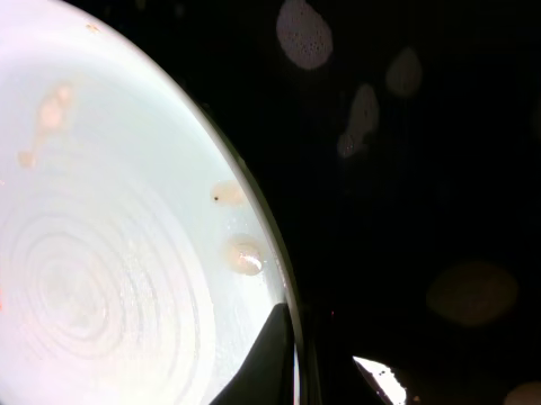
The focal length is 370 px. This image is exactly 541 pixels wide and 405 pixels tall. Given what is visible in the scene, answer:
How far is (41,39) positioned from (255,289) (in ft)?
0.33

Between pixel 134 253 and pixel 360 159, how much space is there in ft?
0.26

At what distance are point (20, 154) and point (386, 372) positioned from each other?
13.7 cm

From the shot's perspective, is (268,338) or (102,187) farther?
(102,187)

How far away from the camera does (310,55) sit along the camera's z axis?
0.09 meters

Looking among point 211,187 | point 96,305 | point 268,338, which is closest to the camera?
point 268,338

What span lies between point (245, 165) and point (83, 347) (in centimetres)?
10.0

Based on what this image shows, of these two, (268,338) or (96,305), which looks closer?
(268,338)

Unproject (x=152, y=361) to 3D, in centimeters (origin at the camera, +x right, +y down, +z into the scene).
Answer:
(-4.1, 5.5, 13.0)

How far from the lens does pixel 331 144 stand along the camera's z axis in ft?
0.29

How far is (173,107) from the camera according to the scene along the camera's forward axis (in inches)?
4.08

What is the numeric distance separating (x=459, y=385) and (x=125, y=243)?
106mm

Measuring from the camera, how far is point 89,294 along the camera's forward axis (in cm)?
13.4

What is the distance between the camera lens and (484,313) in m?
0.08

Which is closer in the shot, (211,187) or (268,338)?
(268,338)

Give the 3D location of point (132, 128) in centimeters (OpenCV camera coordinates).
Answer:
(-4.0, -2.2, 11.1)

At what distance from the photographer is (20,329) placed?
0.15m

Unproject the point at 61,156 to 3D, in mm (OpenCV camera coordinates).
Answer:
(-68, -15, 124)

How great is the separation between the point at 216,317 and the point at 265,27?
8.4 centimetres

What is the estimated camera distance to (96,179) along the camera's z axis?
0.395 ft

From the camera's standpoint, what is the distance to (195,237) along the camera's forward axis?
0.364 ft

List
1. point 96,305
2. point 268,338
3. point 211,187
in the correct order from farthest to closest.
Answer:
point 96,305, point 211,187, point 268,338

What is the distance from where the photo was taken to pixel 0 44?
0.12 metres
